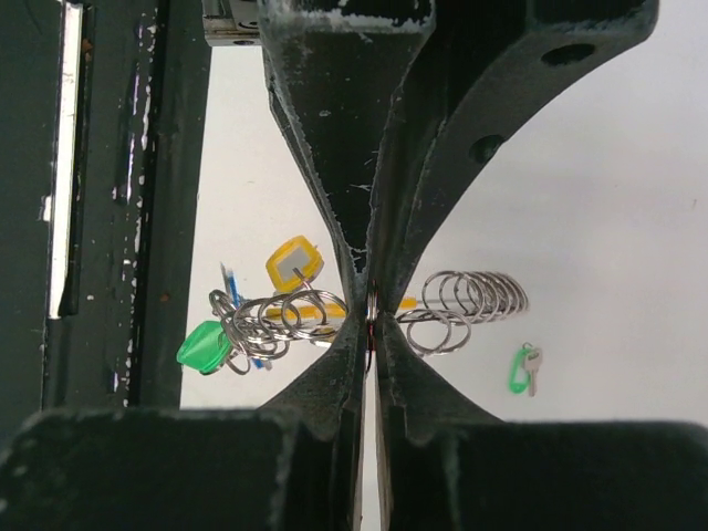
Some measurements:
Question: What distance separates pixel (615, 237) from the camera?
Answer: 49.6 cm.

Question: What distance separates pixel (38, 252) from the camera?
Answer: 36.3 cm.

Question: Depth comparison between pixel (553, 294) and pixel (468, 115): which is farther?
Answer: Pixel (553, 294).

Question: Camera-to-pixel (148, 312) range?
Answer: 39.6 cm.

Question: Give me the range from the camera to pixel (543, 332).
Answer: 49.0 cm.

